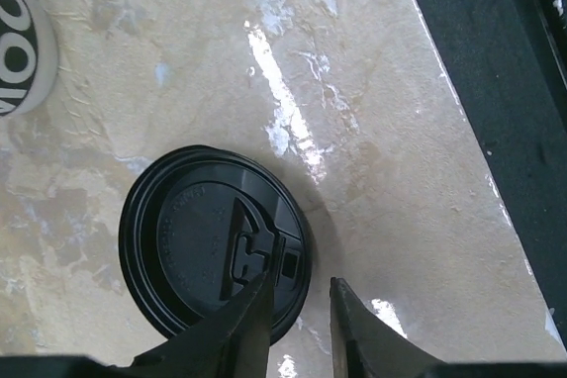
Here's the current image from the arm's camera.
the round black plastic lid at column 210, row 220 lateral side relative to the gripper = Left
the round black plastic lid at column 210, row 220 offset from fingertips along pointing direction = 38 millimeters
